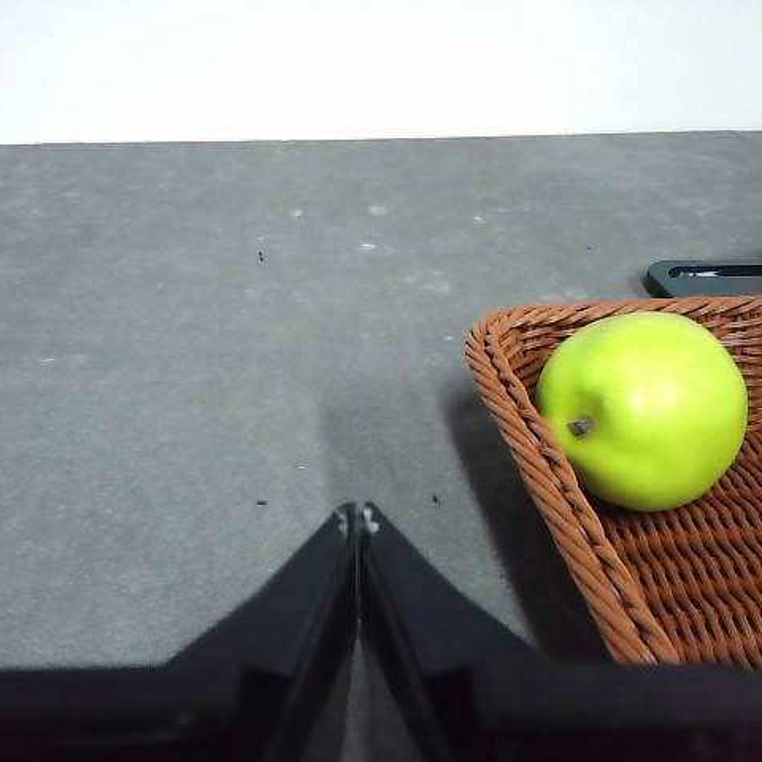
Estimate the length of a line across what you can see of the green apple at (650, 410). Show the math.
Physical span: about 7.2 cm
Opposite edges: (600, 319), (698, 496)
Span in the image = sqrt((698 - 600)^2 + (496 - 319)^2) = 202 px
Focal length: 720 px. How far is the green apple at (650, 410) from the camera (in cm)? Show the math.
Distance from the camera = focal length * physical span / span in the image = 720 * 7.2 / 202 = 25.7 cm
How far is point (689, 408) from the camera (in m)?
0.245
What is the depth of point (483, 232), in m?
0.555
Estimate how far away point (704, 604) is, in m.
0.249
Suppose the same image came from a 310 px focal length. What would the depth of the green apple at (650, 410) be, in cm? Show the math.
Distance from the camera = focal length * physical span / span in the image = 310 * 7.2 / 202 = 11.0 cm
